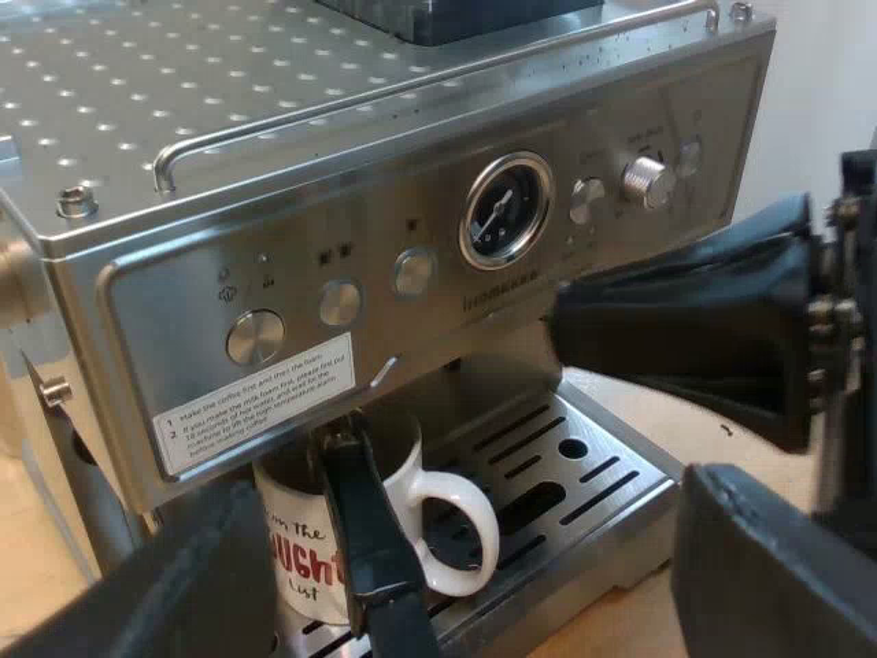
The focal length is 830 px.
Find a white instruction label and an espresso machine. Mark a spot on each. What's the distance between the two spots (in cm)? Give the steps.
White instruction label: pixel (224, 418), depth ~ 26.3 cm
Espresso machine: pixel (288, 215), depth ~ 24.0 cm
Difference across the image ~ 6.5 cm
Depth difference = 26.3 - 24.0 = 2.3 cm
Distance = sqrt(difference across the image**2 + depth difference**2) = sqrt(6.5**2 + 2.3**2) = 6.9 cm
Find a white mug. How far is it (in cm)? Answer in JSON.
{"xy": [309, 575], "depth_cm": 40.2}
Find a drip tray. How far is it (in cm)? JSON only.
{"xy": [583, 506], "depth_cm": 48.8}
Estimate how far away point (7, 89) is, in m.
0.281
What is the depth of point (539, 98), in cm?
28.5
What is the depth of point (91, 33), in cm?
32.7
